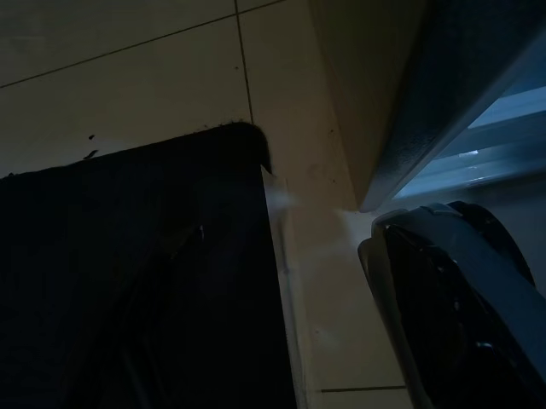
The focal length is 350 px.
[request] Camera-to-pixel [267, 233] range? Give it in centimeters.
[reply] 47.9
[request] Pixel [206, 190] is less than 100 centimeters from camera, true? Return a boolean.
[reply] true
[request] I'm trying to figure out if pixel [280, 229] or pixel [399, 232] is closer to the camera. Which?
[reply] pixel [399, 232]
